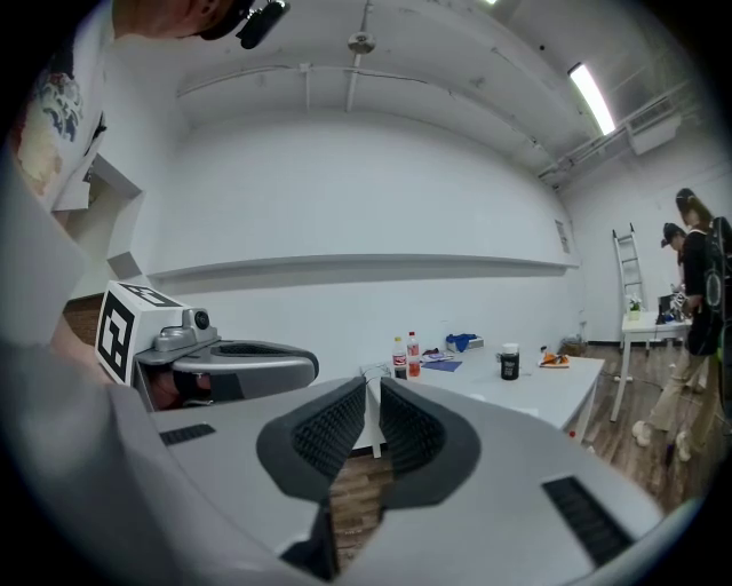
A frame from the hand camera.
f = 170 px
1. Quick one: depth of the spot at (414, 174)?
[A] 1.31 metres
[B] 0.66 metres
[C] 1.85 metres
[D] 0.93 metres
A
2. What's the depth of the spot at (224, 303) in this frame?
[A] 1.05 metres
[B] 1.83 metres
A
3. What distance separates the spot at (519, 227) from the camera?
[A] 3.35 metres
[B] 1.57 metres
B
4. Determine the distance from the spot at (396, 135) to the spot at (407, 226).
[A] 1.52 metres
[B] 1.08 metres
B
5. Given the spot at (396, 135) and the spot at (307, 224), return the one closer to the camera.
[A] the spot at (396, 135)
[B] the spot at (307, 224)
B
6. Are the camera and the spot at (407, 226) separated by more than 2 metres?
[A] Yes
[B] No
B
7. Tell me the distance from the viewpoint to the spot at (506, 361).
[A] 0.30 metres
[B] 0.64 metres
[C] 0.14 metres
B
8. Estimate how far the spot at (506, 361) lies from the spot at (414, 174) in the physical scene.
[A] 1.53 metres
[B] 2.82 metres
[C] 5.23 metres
A
